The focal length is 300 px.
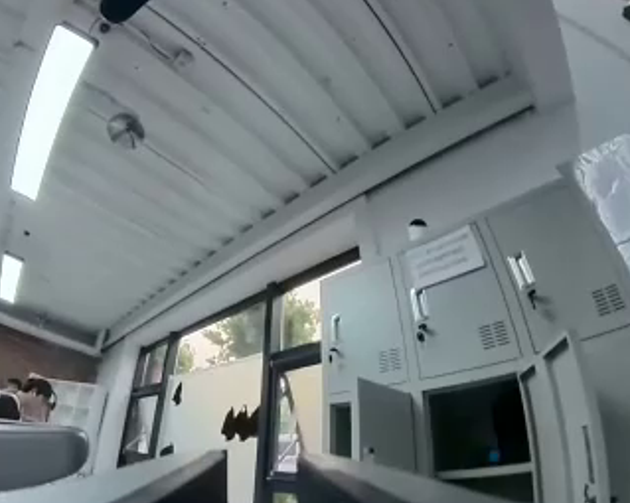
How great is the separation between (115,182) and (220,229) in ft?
2.932

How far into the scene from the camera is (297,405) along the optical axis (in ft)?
6.139

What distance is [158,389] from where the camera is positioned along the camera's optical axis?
113.07 inches

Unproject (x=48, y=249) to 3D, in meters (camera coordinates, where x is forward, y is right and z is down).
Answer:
(2.330, -2.646, -0.142)

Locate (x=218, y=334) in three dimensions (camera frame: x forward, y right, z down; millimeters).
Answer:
(2777, -957, 813)

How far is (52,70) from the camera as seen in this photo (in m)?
0.961

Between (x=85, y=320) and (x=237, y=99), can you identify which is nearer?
(x=237, y=99)

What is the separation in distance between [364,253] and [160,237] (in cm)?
177.2

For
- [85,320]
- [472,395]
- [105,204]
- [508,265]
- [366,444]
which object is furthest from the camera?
[85,320]

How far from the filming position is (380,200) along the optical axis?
185.9 cm

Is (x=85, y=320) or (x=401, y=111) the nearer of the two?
(x=401, y=111)

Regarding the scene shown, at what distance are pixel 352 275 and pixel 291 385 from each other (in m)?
1.276

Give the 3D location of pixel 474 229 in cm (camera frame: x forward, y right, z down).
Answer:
(87.7, 47.7, -7.6)

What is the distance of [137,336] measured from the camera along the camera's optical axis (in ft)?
11.134

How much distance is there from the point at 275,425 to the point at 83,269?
259.8cm

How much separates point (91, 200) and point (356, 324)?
7.359ft

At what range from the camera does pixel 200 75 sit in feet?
4.848

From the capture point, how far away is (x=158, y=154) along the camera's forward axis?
1.807m

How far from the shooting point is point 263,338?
2.326 meters

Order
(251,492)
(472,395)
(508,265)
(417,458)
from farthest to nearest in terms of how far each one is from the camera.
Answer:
(251,492), (472,395), (508,265), (417,458)

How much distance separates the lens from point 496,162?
1473 mm

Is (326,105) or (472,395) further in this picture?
(326,105)

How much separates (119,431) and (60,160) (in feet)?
10.866
